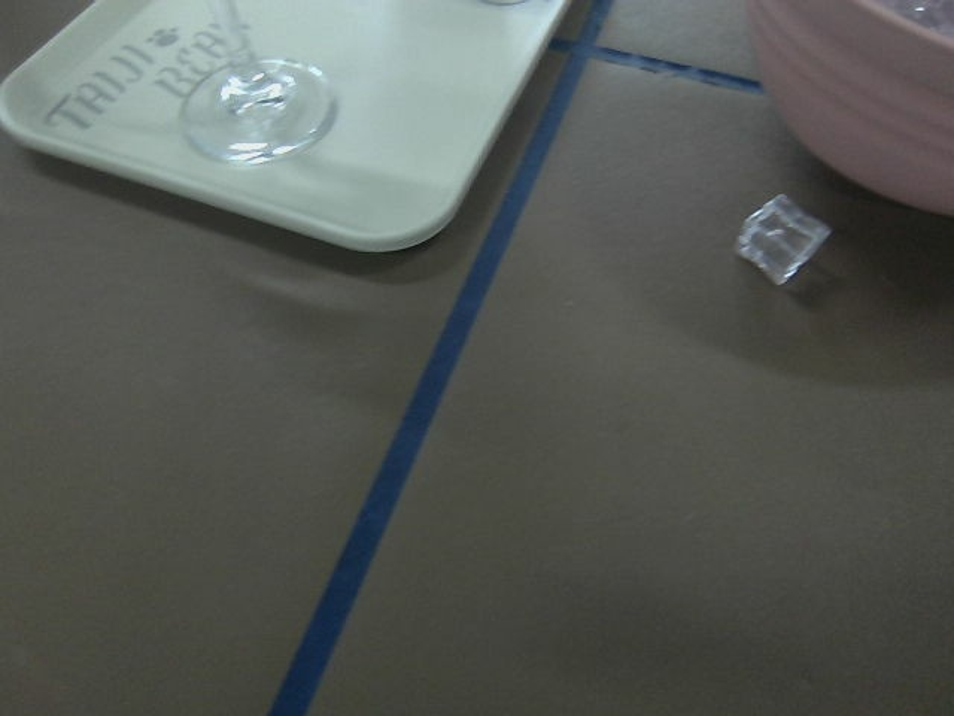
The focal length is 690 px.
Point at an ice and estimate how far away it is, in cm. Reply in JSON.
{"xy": [780, 237], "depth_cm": 28.6}
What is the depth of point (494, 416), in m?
0.248
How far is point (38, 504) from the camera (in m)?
0.233
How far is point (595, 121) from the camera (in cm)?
32.8
